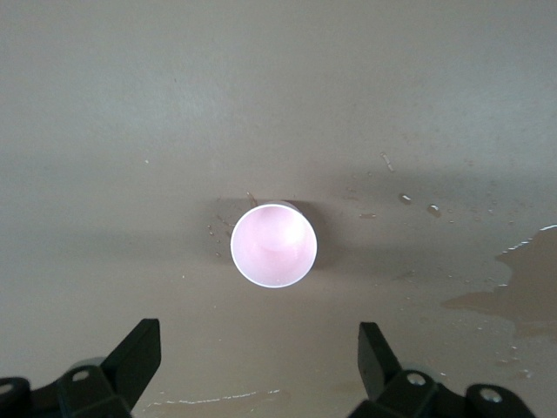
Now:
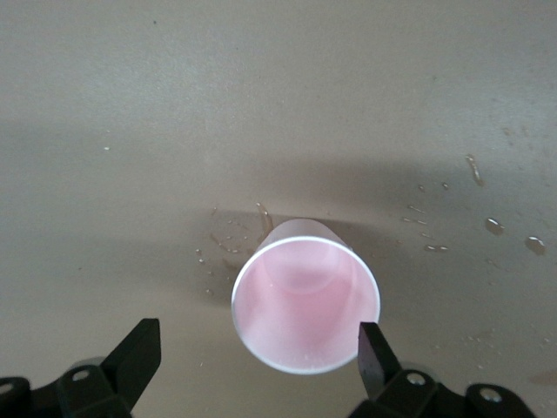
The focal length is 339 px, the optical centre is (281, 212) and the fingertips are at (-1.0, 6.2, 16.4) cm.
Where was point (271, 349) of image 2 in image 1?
[257, 276]
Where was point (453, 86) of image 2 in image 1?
[368, 109]
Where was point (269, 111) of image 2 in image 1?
[251, 132]
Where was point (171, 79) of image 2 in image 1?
[187, 115]
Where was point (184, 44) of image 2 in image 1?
[194, 93]
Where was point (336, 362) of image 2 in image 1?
[295, 280]
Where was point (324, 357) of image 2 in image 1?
[288, 279]
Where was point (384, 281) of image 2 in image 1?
[334, 240]
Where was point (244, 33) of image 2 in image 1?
[232, 84]
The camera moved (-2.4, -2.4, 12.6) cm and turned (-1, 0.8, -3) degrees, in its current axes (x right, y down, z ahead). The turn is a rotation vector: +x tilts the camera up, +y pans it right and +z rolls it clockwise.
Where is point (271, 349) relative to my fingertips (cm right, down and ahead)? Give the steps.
Same point in image 1: (257, 276)
Lens distortion: small
Corrected for the turn = (257, 276) rotated by (1, -0.8, 3) degrees = (249, 269)
Disparity in y = 269 − 349 = -80 px
Pixels from centre = 269 − 212 = 57 px
Depth = (focal length × move down − pixels from centre × move ahead) ÷ disparity = (339 × (-2.4) − 57 × 12.6) ÷ (-80) = (-813.6 − 718.2) ÷ (-80) = -1531.8 ÷ (-80) = 19.1 cm
Right of the camera = (x − centre x) × depth ÷ focal length = (271 − 281) × 19.1 ÷ 339 = -0.6 cm
Down from the camera = (y − centre y) × depth ÷ focal length = (349 − 212) × 19.1 ÷ 339 = 7.7 cm
From the fingertips = (right, down, depth) − fingertips = (-0.6, 7.7, 19.1) − (-1.0, 6.2, 16.4) = (0.4, 1.5, 2.7) cm
Between the fingers? no
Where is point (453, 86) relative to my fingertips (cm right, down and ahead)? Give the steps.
Same point in image 1: (368, 109)
Lens distortion: small
Corrected for the turn = (368, 109) rotated by (1, -0.8, 3) degrees = (369, 107)
Disparity in x = 369 − 453 = -84 px
Pixels from centre = 369 − 281 = 88 px
Depth = (focal length × move right − pixels from centre × move ahead) ÷ disparity = (339 × (-2.4) − 88 × 12.6) ÷ (-84) = (-813.6 − 1108.8) ÷ (-84) = -1922.4 ÷ (-84) = 22.9 cm
Right of the camera ≈ 11.8 cm
Down from the camera ≈ -8.6 cm
From the fingertips = (right, down, depth) − fingertips = (11.8, -8.6, 22.9) − (-1.0, 6.2, 16.4) = (12.8, -14.8, 6.5) cm
Between the fingers? no
